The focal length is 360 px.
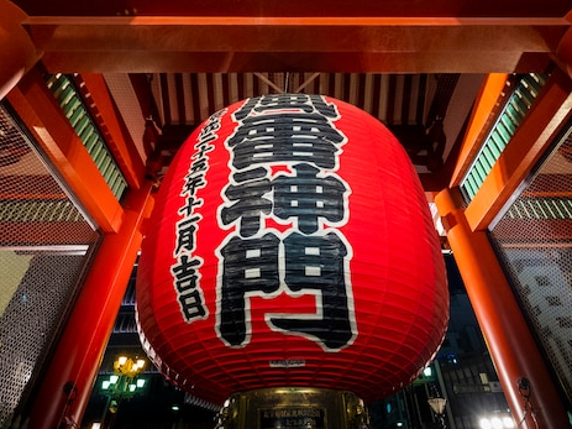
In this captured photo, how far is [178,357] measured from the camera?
163 cm

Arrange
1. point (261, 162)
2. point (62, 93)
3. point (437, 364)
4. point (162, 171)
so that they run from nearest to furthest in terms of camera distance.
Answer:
point (261, 162), point (62, 93), point (162, 171), point (437, 364)

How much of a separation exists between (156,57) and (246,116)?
1467mm

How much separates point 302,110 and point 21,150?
10.8ft

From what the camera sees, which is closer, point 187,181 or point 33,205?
point 187,181

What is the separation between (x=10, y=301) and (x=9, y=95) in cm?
300

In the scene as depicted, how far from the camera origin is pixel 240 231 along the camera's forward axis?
151 centimetres

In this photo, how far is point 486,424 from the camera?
17.8 meters

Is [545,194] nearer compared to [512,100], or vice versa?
[512,100]

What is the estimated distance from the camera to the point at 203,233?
5.28 feet

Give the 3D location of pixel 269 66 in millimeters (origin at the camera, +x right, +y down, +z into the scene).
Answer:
(-137, -1280, 3108)

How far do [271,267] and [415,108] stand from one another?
467cm

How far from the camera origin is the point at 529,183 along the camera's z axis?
3660 mm

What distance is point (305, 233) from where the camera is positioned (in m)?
1.46

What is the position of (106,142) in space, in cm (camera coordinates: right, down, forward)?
(-213, -86, 436)

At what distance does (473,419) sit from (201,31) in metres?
23.1

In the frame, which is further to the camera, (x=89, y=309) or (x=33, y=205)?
(x=33, y=205)

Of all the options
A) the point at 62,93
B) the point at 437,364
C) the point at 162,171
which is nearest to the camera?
the point at 62,93

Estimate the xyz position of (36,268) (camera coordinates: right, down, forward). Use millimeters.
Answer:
(-3192, 692, 4754)

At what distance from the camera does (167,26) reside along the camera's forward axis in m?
2.87

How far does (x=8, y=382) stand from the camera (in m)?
3.67

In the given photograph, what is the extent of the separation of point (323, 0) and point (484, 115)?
2356 mm

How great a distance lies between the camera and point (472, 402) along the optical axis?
1965 centimetres
